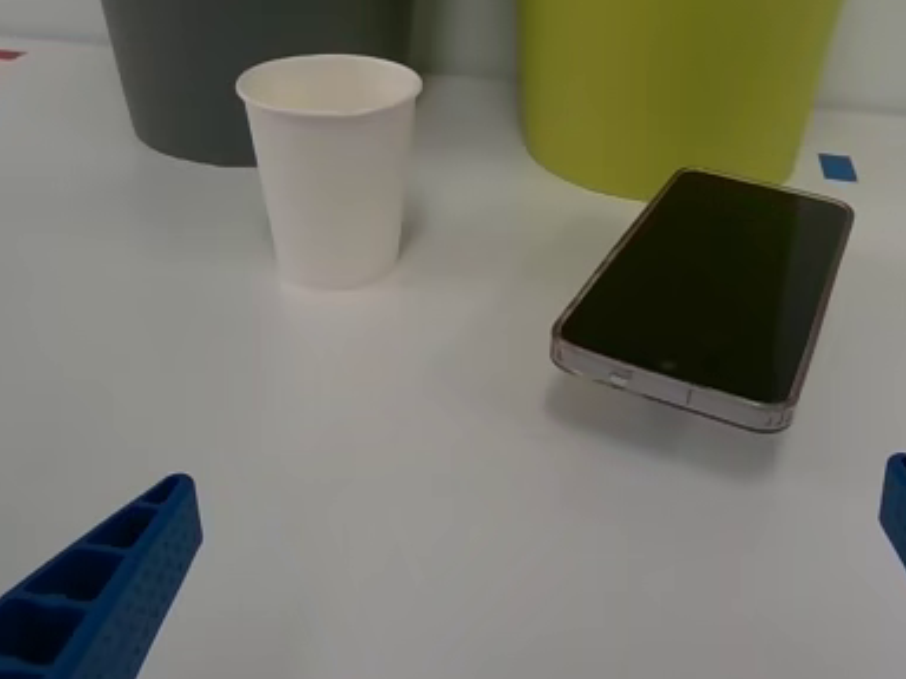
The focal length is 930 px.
In this photo, the way the small white paper cup at pixel x=331, y=166 must go, left or right, to reach the black smartphone at pixel x=713, y=291 is right.
For the small white paper cup at pixel x=331, y=166 versus the black smartphone at pixel x=713, y=291 in the camera frame, the vertical direction is up.
